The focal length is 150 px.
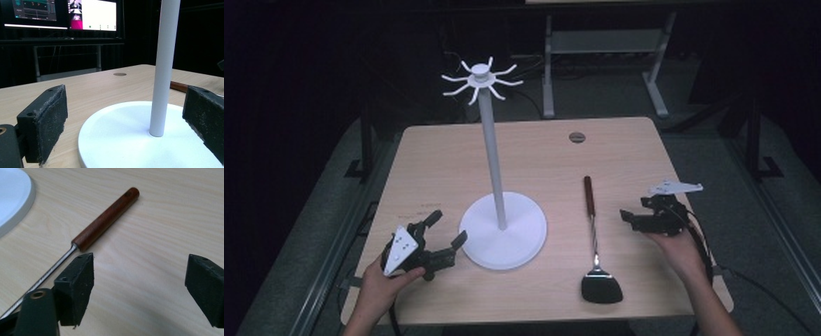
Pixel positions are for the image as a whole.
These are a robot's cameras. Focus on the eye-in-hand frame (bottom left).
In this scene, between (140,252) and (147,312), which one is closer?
(147,312)

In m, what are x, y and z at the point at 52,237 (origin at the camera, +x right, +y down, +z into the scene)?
(-0.077, -0.019, 0.204)

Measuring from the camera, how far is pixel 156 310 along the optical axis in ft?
0.463

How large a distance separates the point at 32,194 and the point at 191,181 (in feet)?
0.840

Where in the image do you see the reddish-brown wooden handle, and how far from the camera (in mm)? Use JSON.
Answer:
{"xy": [106, 218], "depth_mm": 193}

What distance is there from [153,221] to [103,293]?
0.114m

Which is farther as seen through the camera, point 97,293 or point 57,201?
point 57,201

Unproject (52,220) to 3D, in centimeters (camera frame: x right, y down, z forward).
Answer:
(-8.3, -4.4, 22.1)

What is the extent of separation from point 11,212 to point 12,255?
6.8 cm

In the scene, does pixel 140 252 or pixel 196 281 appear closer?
pixel 196 281

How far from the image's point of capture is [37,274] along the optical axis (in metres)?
0.177

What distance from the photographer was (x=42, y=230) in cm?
21.3

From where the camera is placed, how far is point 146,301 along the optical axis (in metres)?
0.147

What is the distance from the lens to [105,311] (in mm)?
146

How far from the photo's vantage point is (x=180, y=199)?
218 millimetres

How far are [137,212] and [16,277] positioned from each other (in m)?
0.169

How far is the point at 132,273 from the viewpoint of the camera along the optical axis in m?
0.164

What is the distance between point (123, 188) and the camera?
24.6cm
